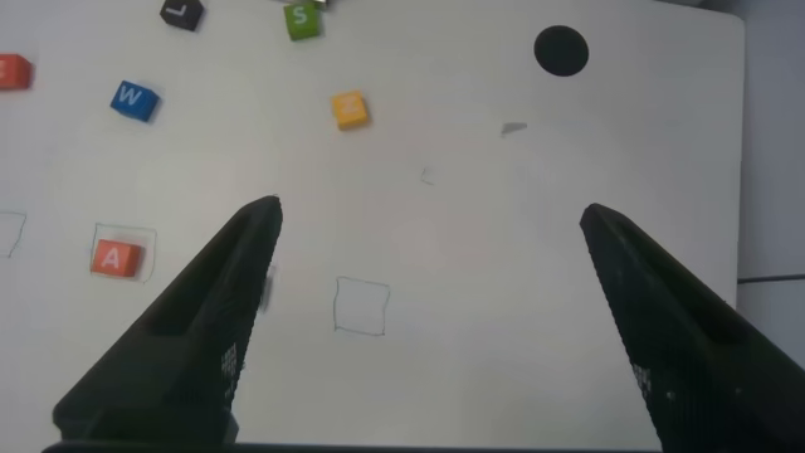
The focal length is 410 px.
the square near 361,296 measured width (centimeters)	4.8
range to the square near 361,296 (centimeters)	38.2
